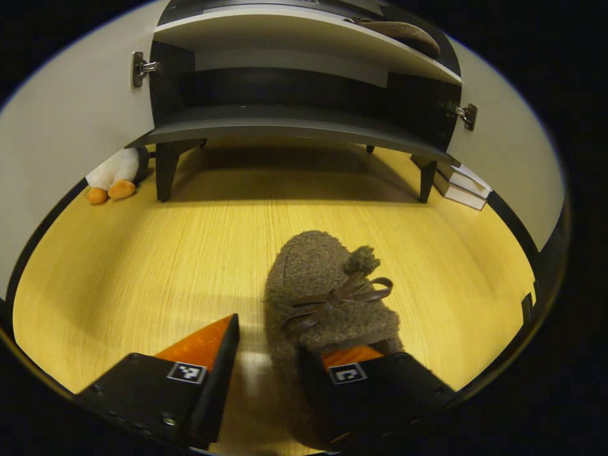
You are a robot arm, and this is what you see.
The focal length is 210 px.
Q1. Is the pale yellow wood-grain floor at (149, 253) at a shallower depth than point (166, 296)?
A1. no

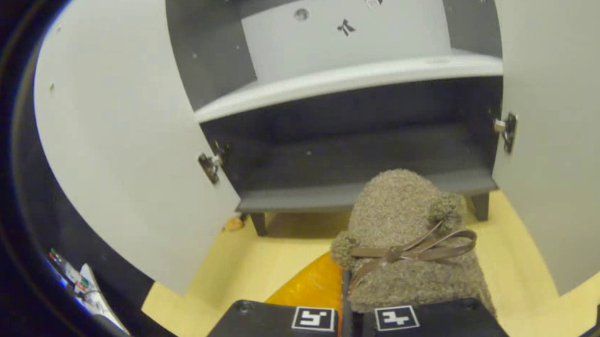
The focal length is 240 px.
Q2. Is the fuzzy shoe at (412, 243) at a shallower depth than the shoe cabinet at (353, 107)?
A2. yes

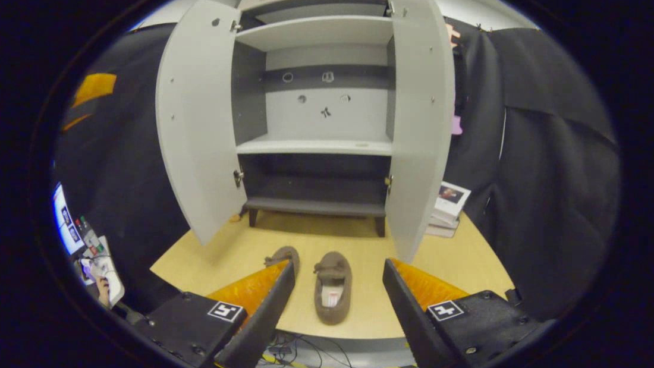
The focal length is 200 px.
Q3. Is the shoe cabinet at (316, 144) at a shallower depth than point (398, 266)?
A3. no

